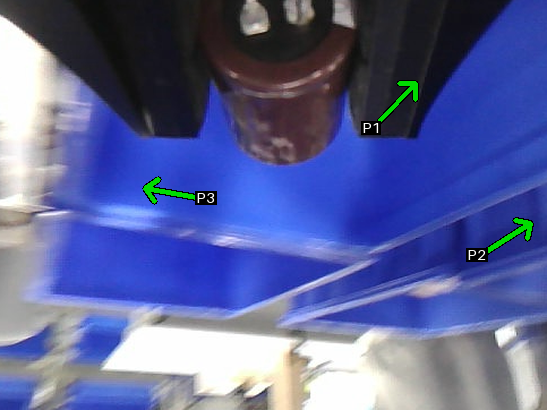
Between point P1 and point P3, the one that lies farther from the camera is point P3.
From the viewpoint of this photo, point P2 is 556 millimetres away.
